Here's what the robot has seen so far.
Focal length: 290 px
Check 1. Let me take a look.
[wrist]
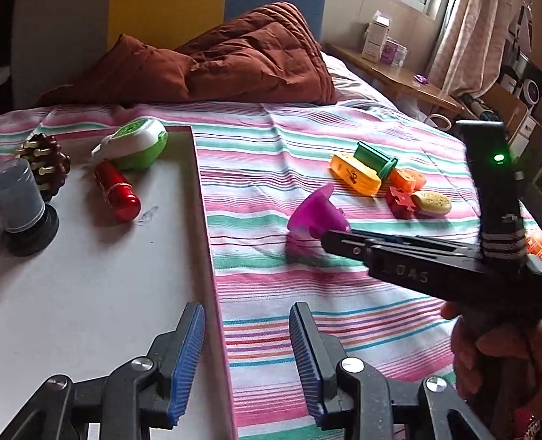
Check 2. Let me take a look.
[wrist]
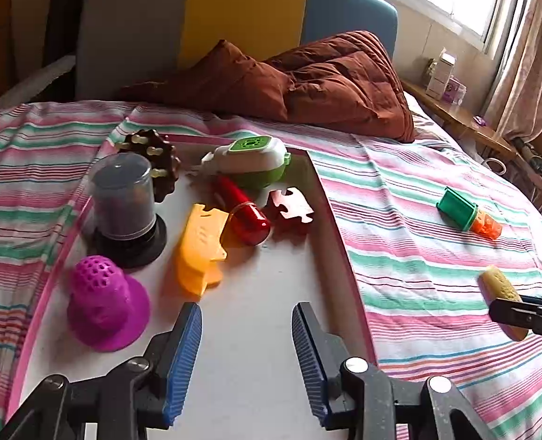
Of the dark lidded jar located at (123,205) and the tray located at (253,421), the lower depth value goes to the tray.
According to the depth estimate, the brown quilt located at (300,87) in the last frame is 42.7 cm from the camera.
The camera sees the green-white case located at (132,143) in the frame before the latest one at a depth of 23.5 cm.
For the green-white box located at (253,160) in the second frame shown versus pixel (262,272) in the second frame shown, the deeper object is the green-white box located at (253,160) in the second frame shown.
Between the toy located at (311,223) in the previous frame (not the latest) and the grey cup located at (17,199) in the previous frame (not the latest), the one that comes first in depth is the grey cup.
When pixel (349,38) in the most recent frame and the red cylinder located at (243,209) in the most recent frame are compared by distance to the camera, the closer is the red cylinder located at (243,209) in the most recent frame.
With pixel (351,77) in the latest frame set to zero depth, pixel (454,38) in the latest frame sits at 58.1 cm.
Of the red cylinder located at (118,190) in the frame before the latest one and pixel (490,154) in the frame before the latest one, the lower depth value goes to pixel (490,154) in the frame before the latest one.
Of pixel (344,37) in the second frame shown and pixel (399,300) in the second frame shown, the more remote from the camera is pixel (344,37) in the second frame shown.
